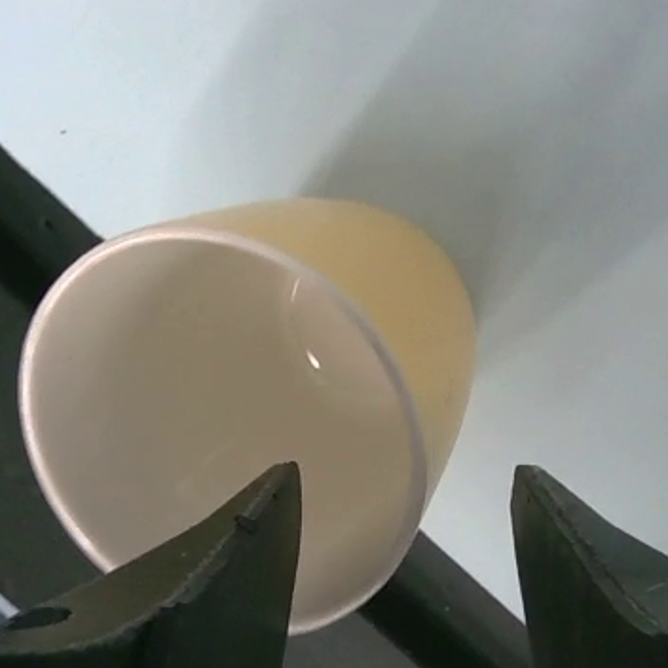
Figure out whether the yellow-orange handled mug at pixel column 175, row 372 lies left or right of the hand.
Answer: The answer is left.
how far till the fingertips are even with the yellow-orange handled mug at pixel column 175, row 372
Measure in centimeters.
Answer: About 3.1 centimeters.
